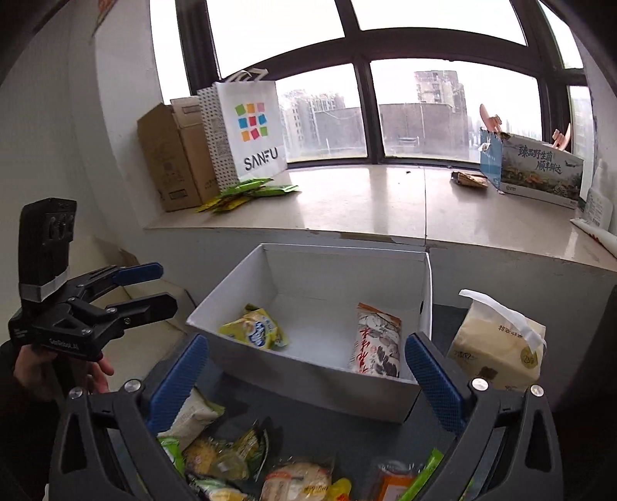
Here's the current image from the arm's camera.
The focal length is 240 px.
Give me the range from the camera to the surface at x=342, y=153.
859 millimetres
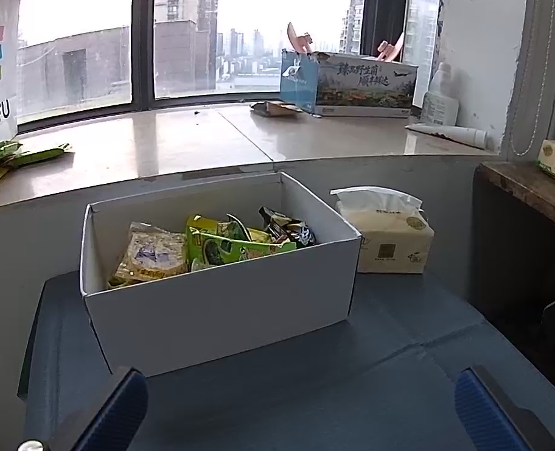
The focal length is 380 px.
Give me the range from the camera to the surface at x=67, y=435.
71 millimetres
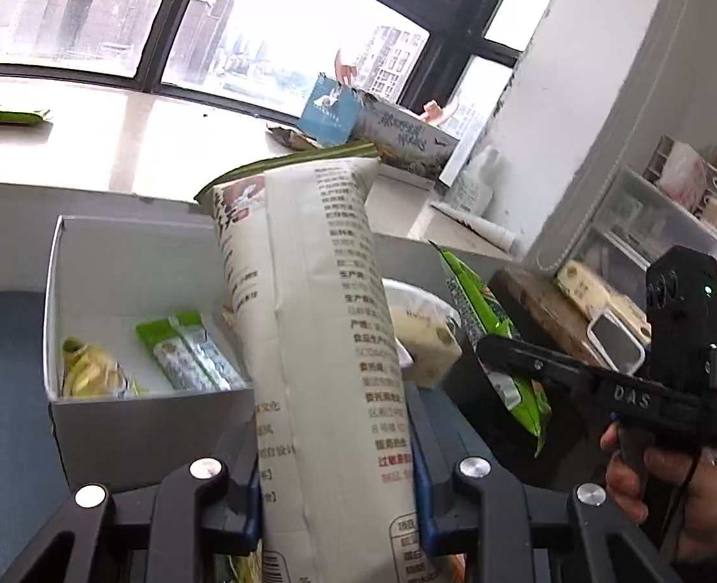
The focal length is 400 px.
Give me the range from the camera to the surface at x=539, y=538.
65 millimetres
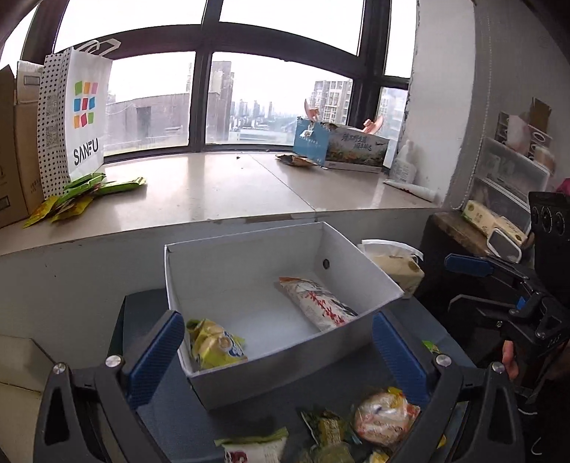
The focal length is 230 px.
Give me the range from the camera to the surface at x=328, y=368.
291 millimetres
